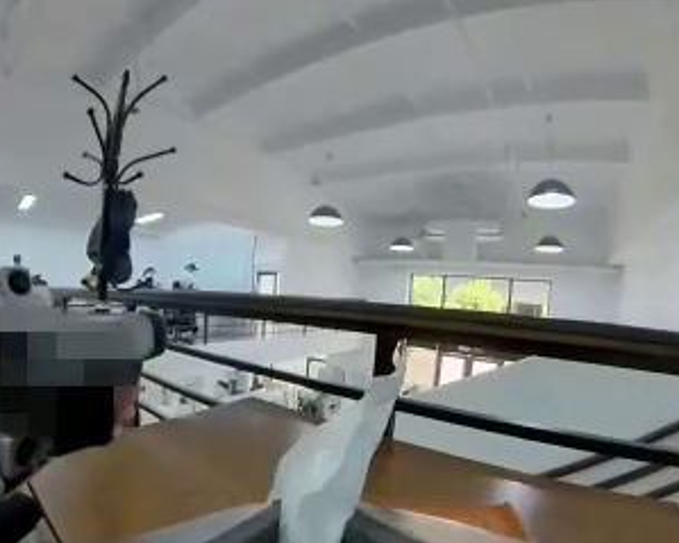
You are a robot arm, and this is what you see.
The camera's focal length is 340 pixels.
1. Need the farther of pixel [273, 94] and pixel [300, 32] from the camera.
pixel [273, 94]
2. Which is at a greater distance from the camera, pixel [355, 21] or the dark railing near [600, 346]?
pixel [355, 21]
3. Is pixel [89, 62] at less than 2 metres from the camera?
no
